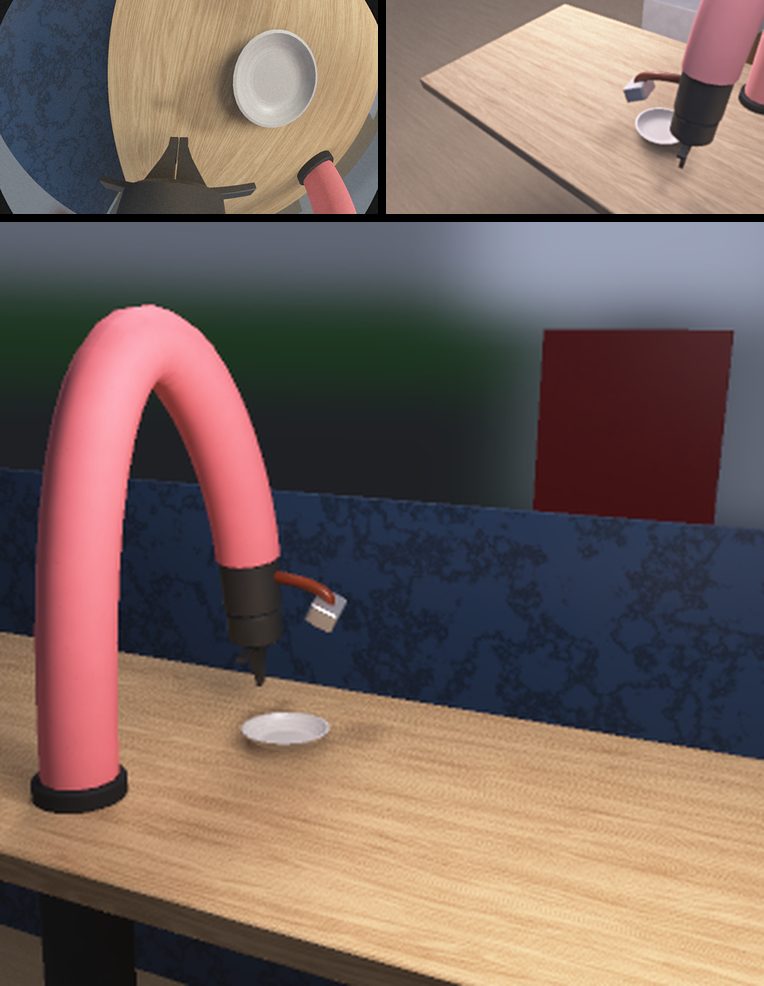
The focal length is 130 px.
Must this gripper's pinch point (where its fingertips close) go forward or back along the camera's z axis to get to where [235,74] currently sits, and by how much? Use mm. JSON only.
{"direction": "back", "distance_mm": 20}

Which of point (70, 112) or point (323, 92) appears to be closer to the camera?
point (323, 92)

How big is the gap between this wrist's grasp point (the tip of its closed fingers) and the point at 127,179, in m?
0.260

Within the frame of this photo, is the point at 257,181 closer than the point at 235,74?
No

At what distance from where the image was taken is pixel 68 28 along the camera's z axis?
216mm

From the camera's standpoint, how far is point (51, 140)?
0.814 feet

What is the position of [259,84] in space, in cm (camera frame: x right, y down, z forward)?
(7.1, -2.3, 11.4)

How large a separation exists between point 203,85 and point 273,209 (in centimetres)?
45.4

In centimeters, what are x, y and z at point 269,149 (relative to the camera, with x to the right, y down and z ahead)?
(11.5, 6.1, 15.1)

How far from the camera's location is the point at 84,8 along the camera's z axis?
23.1 centimetres

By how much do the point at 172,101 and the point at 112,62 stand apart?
0.304 feet

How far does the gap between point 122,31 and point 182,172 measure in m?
0.155

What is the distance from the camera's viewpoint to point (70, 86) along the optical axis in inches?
12.34

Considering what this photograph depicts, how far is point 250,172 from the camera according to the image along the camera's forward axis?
17.9 cm

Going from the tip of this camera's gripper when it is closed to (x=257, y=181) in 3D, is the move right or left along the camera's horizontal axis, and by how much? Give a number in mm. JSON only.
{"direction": "right", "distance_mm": 138}

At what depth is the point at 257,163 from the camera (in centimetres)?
16.6

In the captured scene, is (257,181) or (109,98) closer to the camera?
(109,98)

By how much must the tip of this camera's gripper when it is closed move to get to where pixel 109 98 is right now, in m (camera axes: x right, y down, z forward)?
(-0.105, -0.044, 0.039)

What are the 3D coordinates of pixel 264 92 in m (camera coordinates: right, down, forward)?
(0.078, -0.015, 0.116)

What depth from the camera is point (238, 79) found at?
0.106 metres

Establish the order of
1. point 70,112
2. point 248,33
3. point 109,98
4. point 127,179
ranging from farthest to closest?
1. point 70,112
2. point 127,179
3. point 109,98
4. point 248,33

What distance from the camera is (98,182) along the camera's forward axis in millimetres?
550

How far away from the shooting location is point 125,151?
0.209 meters

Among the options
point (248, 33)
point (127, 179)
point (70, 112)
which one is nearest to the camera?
point (248, 33)

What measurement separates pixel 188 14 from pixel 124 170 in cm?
31.6

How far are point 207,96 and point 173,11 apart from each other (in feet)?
0.317

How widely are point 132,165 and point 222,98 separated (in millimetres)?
219
